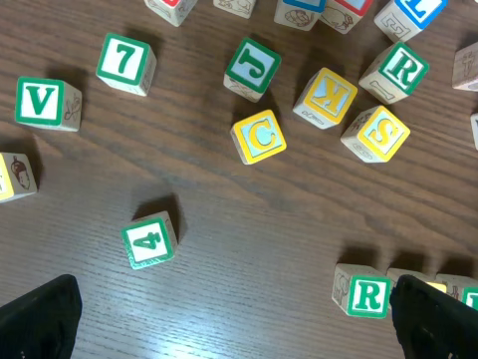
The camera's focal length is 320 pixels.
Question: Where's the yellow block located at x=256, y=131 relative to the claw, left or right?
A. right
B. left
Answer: A

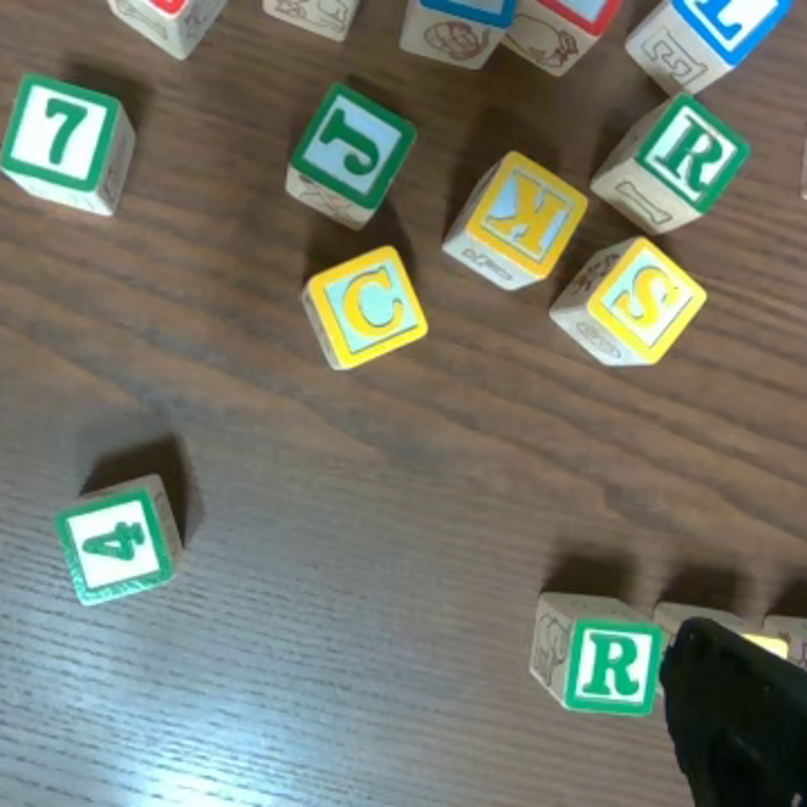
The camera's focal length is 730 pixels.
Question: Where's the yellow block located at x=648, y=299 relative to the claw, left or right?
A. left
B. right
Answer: B

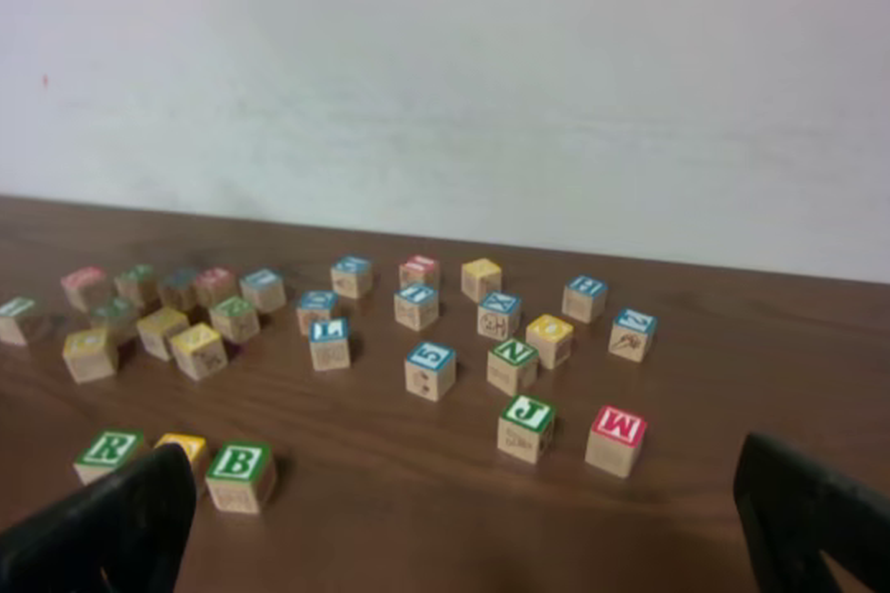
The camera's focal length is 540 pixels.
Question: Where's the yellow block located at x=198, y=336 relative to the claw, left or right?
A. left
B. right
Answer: A

